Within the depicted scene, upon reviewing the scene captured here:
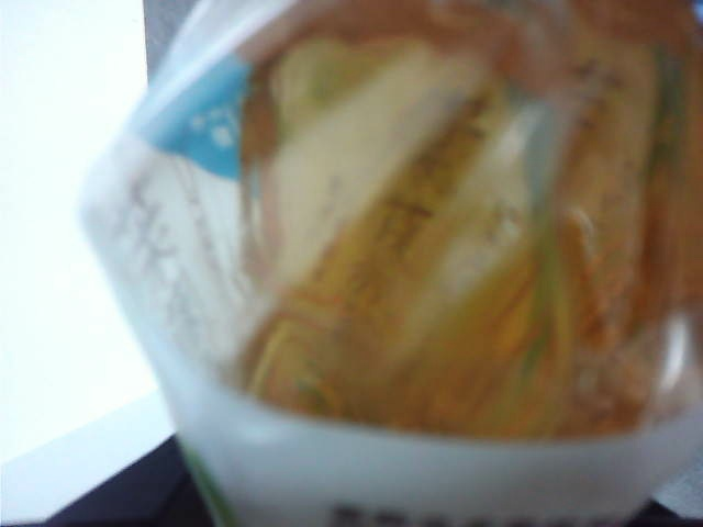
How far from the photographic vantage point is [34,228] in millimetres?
543

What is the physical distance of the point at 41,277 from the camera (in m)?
0.552

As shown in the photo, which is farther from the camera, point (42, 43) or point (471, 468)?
point (42, 43)

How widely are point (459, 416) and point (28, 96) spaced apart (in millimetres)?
597

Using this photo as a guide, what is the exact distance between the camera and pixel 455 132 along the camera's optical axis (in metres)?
0.224

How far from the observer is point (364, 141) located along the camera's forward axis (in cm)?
22.3

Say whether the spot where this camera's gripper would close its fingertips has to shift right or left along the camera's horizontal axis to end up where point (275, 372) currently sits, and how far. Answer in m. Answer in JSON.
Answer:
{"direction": "left", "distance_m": 0.021}

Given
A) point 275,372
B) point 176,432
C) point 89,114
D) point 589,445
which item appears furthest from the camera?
point 89,114

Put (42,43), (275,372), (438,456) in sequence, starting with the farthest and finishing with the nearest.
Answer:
1. (42,43)
2. (275,372)
3. (438,456)

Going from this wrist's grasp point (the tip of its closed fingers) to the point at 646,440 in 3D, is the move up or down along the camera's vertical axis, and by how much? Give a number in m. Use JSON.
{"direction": "down", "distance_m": 0.032}

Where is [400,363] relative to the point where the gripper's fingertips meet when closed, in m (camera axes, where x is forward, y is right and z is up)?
(0.037, 0.012, -0.002)

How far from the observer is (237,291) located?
198mm

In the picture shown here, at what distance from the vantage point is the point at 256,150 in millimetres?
228

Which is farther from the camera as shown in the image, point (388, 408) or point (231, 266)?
point (231, 266)

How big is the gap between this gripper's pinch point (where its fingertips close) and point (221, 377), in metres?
0.040

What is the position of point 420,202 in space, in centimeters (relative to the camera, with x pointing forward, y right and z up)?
(20.7, 2.5, 2.6)

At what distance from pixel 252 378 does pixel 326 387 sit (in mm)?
34

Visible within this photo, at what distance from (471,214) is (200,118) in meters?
0.136

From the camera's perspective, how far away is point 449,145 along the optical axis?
0.724 feet

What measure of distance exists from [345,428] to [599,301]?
0.540 feet

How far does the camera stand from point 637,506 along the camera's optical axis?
0.069m

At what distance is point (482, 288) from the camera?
189 mm

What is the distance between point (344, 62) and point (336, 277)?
0.367 ft

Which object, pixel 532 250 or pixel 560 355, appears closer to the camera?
pixel 560 355

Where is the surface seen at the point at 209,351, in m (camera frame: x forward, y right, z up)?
(0.182, -0.055, -0.032)

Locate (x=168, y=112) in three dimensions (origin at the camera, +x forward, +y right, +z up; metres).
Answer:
(0.243, -0.093, 0.074)

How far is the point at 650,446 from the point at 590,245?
7.8 centimetres
